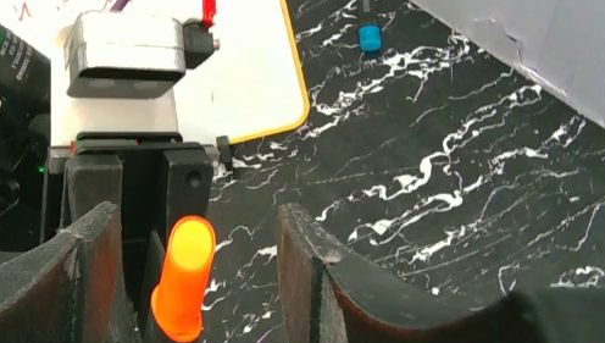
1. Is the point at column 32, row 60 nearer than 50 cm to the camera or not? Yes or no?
yes
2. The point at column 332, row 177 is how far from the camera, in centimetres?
58.7
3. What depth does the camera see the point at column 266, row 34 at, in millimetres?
572
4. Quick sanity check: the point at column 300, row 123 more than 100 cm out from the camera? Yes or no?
no
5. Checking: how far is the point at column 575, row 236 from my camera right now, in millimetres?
520
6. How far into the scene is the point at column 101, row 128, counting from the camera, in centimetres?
22.3
